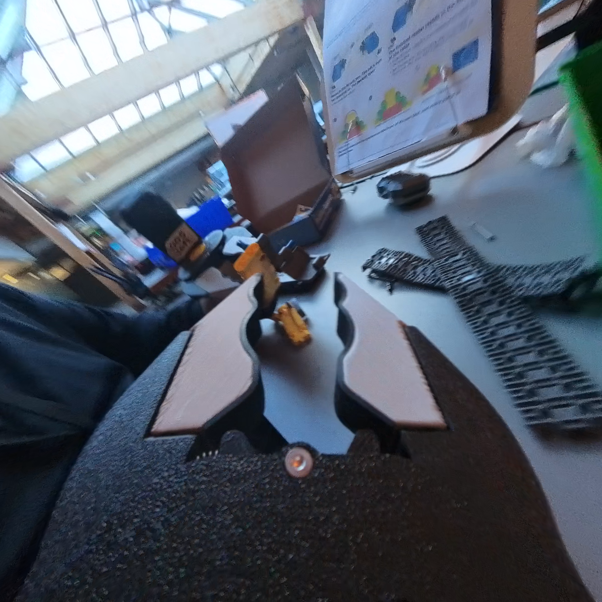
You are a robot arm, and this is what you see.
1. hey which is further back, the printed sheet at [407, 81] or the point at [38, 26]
The point at [38, 26].
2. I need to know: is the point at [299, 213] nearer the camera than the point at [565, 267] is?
No.
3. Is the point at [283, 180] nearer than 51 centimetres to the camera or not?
No.
